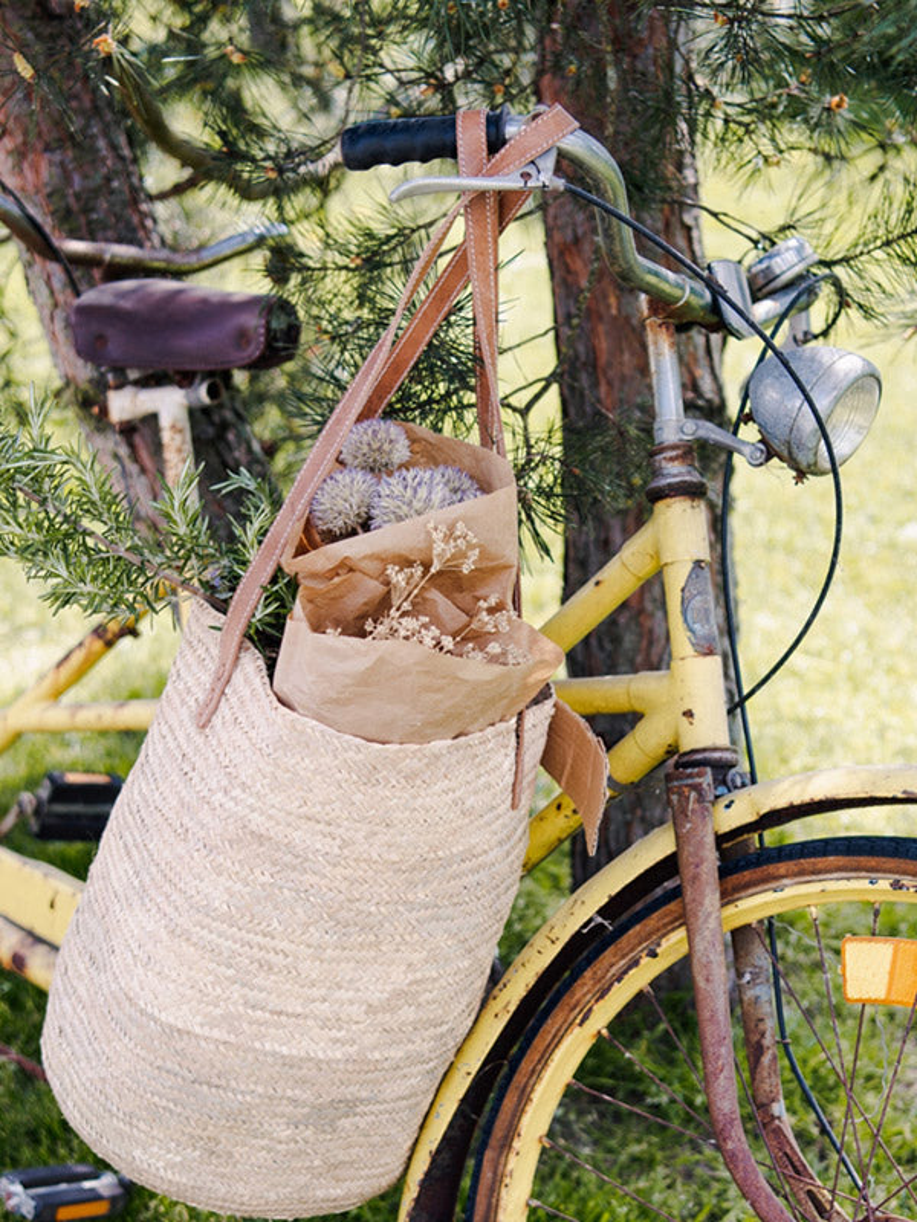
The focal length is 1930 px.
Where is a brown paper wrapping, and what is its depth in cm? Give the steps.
Position in the image: (451, 599)
Opposite edges: (341, 730), (509, 468)
Span in pixels = √((509 - 341)² + (730 - 468)²) = 311 px
Physical span ≈ 21.7 cm
Depth = focal length × physical span / span in pixels = 1930 × 21.7 / 311 = 134.7 cm
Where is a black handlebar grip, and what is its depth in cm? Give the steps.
Position in the image: (411, 139)
Opposite edges: (341, 148), (505, 129)
Span in pixels = √((505 - 341)² + (148 - 129)²) = 165 px
Physical span ≈ 12.0 cm
Depth = focal length × physical span / span in pixels = 1930 × 12.0 / 165 = 140.4 cm
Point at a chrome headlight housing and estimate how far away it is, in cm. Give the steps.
Position in the image: (832, 400)
Opposite edges: (758, 426), (881, 378)
Span in pixels = √((881 - 758)² + (426 - 378)²) = 132 px
Physical span ≈ 9.8 cm
Depth = focal length × physical span / span in pixels = 1930 × 9.8 / 132 = 143.3 cm
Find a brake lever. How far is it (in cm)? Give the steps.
Position in the image: (486, 182)
Opposite edges: (388, 194), (554, 173)
Span in pixels = √((554 - 388)² + (194 - 173)²) = 167 px
Physical span ≈ 11.7 cm
Depth = focal length × physical span / span in pixels = 1930 × 11.7 / 167 = 135.2 cm
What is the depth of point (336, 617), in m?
1.363
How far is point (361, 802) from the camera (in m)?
1.374
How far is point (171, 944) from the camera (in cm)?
144.1
